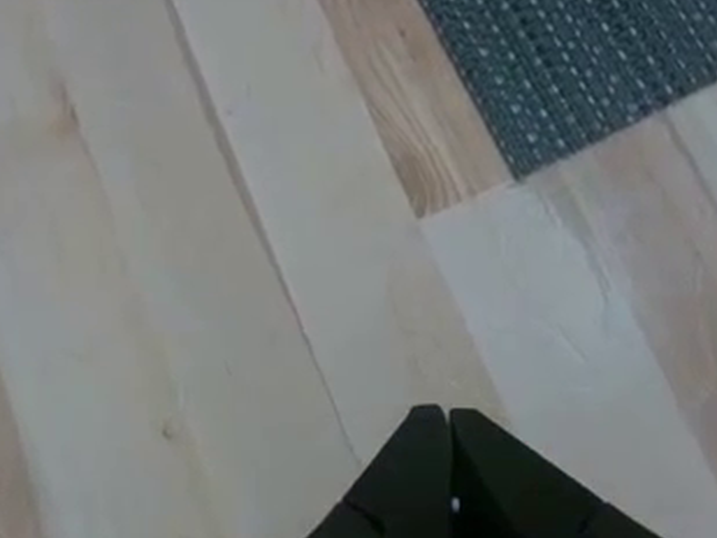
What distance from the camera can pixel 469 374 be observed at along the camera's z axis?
0.698ft

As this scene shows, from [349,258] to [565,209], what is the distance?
0.212 ft

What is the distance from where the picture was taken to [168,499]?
218 millimetres

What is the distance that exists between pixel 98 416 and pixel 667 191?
0.593ft

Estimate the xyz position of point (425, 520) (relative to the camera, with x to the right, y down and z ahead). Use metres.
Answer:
(0.006, 0.024, 0.069)

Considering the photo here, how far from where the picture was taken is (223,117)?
24.2 centimetres

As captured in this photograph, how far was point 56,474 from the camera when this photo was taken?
226mm

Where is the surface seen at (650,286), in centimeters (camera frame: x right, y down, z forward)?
(8.2, 0.5, 21.0)

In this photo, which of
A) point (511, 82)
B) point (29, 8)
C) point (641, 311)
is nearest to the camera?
point (641, 311)

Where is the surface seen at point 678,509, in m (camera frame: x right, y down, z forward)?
(0.086, 0.064, 0.196)

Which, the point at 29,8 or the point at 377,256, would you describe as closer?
the point at 377,256

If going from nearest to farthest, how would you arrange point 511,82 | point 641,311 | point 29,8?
1. point 641,311
2. point 511,82
3. point 29,8

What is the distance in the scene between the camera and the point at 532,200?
0.725 feet

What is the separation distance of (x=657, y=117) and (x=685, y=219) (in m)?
0.03

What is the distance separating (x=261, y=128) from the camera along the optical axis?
0.24 metres

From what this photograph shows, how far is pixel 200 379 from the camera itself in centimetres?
22.5

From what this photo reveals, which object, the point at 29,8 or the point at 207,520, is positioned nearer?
the point at 207,520

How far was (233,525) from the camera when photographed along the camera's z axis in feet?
0.70

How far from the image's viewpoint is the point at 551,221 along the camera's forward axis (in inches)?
8.61

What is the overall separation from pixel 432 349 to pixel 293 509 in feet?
0.20

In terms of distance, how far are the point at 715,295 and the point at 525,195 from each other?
6.0 cm

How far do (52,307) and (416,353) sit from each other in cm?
11.6

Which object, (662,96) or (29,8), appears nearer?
(662,96)
